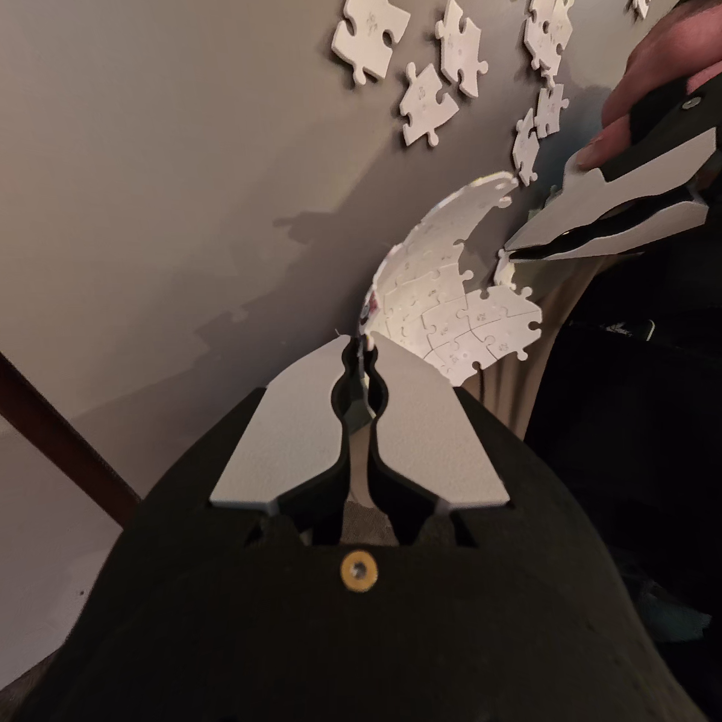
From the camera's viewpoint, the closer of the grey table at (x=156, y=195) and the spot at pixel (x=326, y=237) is the grey table at (x=156, y=195).
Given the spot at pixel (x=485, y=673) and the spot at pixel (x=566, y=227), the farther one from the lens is the spot at pixel (x=566, y=227).
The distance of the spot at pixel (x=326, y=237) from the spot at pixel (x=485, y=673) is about 6 inches.
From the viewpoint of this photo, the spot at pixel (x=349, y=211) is 6 inches away.
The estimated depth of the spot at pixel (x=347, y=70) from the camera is 5 inches.
